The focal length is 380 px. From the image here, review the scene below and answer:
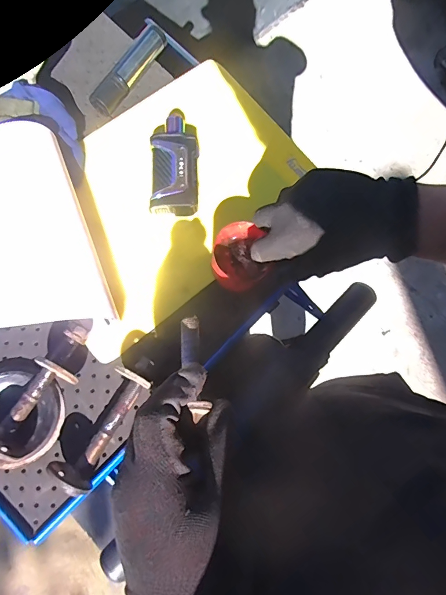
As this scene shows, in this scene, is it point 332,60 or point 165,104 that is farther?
point 332,60

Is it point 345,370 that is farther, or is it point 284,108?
point 284,108

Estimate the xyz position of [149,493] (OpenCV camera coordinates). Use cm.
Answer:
(-4.1, 10.9, 20.9)

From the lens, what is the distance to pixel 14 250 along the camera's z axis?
0.416m

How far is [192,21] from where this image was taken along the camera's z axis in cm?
134.5

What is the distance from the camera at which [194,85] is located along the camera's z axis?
485 millimetres

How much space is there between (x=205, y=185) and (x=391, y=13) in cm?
185.7

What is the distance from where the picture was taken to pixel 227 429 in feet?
0.833

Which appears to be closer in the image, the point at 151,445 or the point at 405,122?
the point at 151,445

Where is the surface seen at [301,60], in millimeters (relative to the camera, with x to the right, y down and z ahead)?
(342, -1034, 1646)

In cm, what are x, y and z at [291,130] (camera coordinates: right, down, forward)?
(28.6, -69.4, 157.4)

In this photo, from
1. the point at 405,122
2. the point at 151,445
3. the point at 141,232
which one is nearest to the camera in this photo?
the point at 151,445

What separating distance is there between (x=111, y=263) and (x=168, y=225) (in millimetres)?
79

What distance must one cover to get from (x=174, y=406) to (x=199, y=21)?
5.079 ft

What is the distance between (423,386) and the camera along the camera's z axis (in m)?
1.351

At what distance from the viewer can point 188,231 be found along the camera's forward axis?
0.438 meters

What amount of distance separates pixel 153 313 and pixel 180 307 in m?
0.031

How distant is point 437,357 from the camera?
4.481ft

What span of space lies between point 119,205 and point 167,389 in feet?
0.906

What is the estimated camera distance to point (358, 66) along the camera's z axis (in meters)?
1.651

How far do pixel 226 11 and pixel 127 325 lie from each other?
4.931ft

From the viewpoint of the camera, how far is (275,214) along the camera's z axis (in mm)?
345

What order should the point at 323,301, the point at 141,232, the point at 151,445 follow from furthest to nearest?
1. the point at 323,301
2. the point at 141,232
3. the point at 151,445
